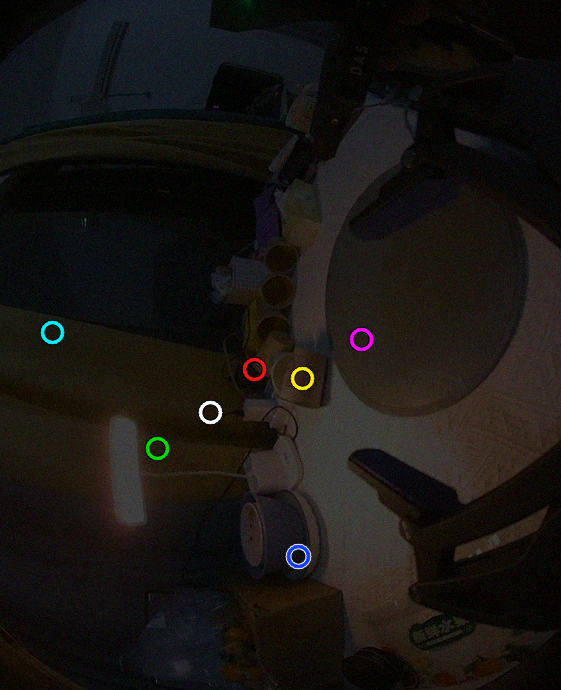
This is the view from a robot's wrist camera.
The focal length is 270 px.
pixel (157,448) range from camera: 41.8 centimetres
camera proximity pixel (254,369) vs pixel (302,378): pixel (302,378)
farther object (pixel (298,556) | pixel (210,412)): pixel (210,412)
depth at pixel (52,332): 40.9 centimetres
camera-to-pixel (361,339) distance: 33.3 centimetres
